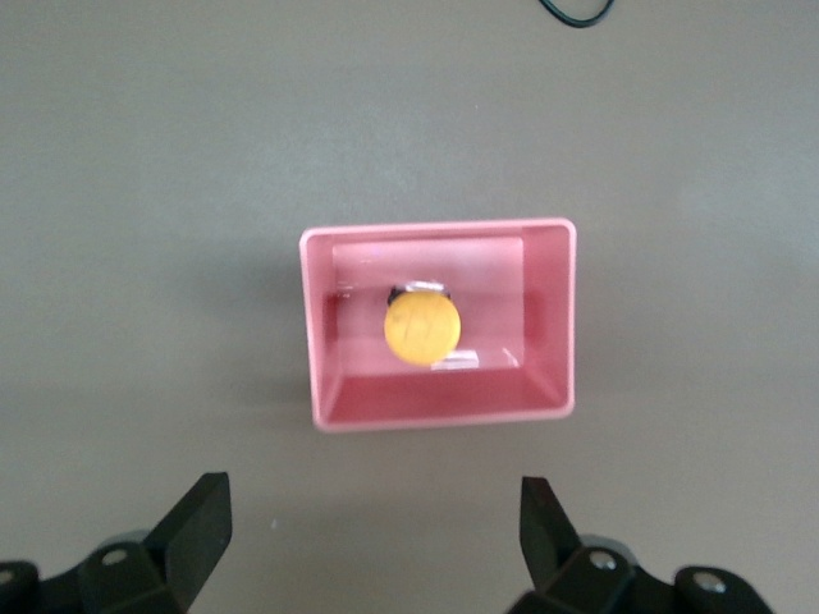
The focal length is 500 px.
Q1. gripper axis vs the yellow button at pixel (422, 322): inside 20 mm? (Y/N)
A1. N

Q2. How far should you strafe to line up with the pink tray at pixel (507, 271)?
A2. right: 75 mm

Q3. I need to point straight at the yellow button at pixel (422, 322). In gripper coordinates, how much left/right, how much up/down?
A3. right: 17 mm / up: 43 mm

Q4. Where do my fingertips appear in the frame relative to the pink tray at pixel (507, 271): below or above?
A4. below

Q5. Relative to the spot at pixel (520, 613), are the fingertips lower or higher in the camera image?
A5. higher

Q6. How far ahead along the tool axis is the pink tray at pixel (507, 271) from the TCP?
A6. 175 mm

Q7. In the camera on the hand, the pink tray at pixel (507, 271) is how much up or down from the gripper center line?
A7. up: 65 mm

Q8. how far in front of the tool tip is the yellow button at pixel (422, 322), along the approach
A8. 90 mm

